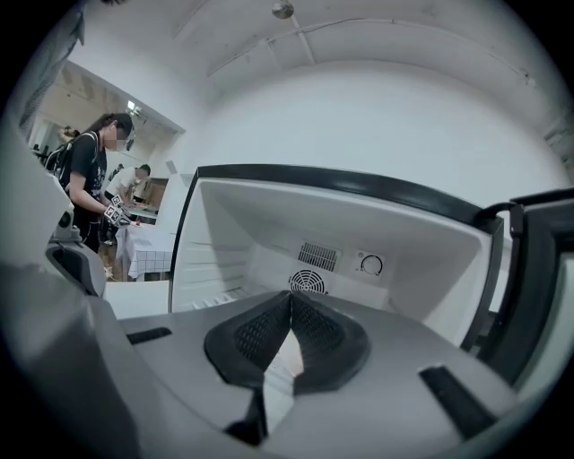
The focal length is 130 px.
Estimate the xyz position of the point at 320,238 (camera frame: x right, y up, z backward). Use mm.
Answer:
(72, -33, -315)

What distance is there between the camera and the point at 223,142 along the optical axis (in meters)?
1.237

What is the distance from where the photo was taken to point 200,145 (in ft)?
4.771

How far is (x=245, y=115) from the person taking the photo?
119.6 centimetres

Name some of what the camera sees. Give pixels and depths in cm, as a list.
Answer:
- dial [371,264]: 26.0 cm
- round fan grille [308,281]: 30.4 cm

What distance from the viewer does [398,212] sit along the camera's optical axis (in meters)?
0.087

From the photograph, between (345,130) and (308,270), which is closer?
(308,270)

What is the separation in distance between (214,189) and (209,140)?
178.1cm

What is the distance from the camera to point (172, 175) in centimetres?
157.7

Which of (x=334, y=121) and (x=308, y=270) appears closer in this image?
(x=308, y=270)

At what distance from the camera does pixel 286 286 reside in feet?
1.061

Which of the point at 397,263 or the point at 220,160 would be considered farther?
the point at 220,160

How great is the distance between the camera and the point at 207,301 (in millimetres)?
246

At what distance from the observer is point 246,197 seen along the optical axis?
7.91 inches

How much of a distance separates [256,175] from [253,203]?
0.318 ft

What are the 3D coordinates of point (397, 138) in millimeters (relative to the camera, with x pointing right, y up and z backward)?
(612, 493, -569)

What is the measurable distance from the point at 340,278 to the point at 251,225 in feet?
0.832

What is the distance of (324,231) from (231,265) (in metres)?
0.242
